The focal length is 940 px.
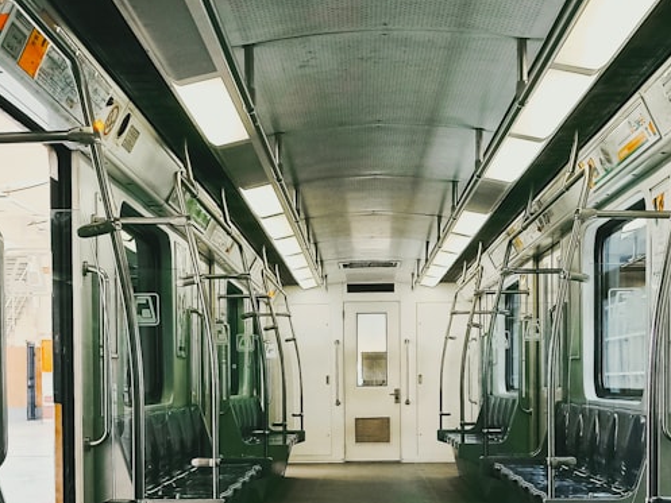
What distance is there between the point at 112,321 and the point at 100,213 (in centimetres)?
75

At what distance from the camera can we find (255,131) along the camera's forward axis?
16.0ft

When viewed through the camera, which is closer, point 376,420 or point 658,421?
point 658,421

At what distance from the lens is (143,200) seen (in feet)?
18.5

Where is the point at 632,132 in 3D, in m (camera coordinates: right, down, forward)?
(1.49, -0.59, 4.65)

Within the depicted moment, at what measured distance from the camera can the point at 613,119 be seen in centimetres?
485

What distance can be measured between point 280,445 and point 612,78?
18.5 feet

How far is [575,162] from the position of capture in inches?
205

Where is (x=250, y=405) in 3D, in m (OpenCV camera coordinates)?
(-0.83, 1.51, 9.11)

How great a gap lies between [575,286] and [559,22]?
3878mm

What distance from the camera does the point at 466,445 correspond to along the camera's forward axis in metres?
8.76

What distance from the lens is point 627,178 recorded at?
5.17 meters

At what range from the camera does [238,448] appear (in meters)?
8.54

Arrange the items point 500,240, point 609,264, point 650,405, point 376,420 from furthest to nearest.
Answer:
point 376,420, point 500,240, point 609,264, point 650,405

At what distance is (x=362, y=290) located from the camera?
12.7 m

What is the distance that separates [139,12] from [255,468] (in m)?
4.74

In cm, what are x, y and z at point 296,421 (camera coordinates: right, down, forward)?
(-51, 224, 1220)

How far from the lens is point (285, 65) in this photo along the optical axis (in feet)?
15.3

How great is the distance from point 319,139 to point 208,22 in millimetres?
2693

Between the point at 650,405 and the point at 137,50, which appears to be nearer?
the point at 650,405

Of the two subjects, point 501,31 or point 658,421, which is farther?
point 501,31

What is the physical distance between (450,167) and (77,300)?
3317 mm

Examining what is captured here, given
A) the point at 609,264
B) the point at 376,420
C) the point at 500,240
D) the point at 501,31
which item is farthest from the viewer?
the point at 376,420
